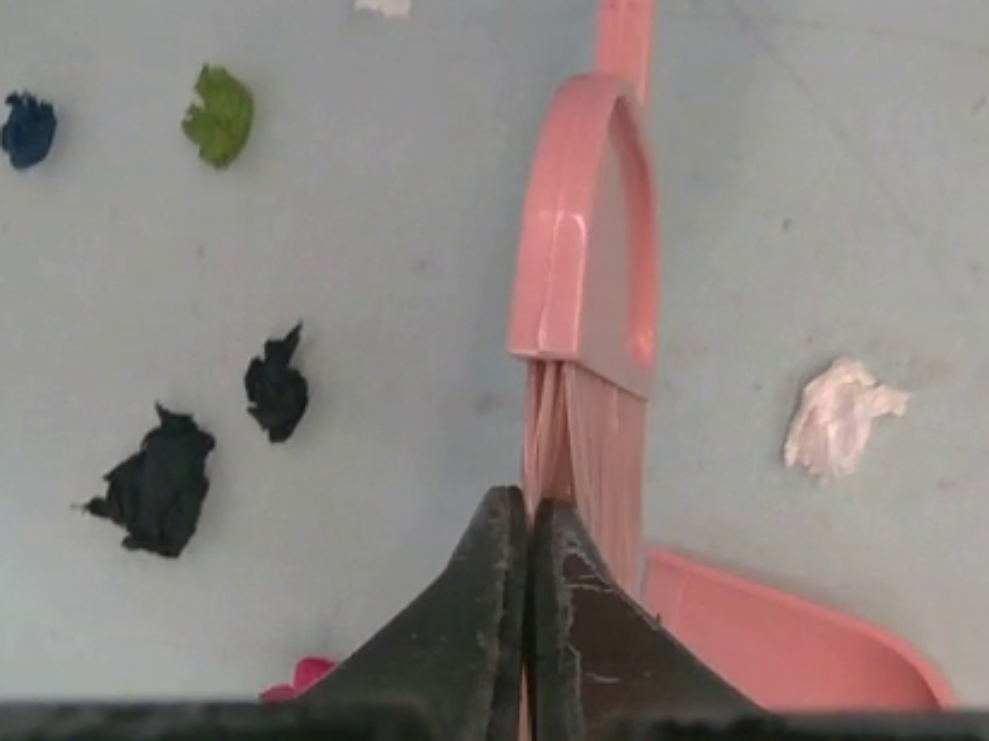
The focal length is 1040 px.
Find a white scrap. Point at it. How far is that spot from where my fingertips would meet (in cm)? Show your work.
Where the fingertips would meet: pixel (538, 517), depth: about 14.9 cm
White scrap: pixel (845, 400), depth: about 35.7 cm
Forward = object depth - fingertip depth = 35.7 - 14.9 = 20.8 cm
Right of the fingertips: about 10.4 cm
Down from the fingertips: about -1.5 cm
Distance = sqrt(forward^2 + right^2 + down^2) = sqrt(20.8^2 + 10.4^2 + (-1.5)^2) = 23.3 cm
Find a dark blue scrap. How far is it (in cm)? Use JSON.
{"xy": [30, 123], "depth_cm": 57.3}
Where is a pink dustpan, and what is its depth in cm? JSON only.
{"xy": [788, 648], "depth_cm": 36.4}
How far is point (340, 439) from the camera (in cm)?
46.6
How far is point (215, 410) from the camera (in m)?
0.502
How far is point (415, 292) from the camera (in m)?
0.456
